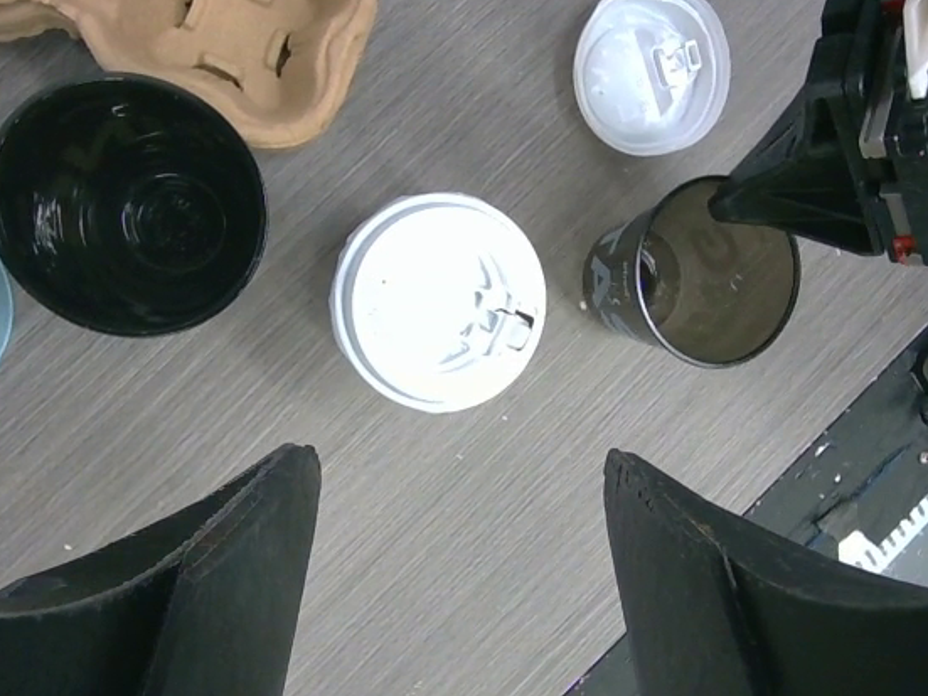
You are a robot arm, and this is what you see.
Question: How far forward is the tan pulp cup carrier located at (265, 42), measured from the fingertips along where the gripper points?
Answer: 231 millimetres or so.

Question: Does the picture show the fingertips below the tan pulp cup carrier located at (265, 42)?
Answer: Yes.

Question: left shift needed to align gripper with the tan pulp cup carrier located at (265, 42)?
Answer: yes

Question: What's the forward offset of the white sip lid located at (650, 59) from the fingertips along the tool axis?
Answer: Close to 292 millimetres.

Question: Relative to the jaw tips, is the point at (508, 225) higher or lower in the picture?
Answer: The point at (508, 225) is higher in the picture.

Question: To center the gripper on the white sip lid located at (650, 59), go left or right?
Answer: Going by the photo, right.

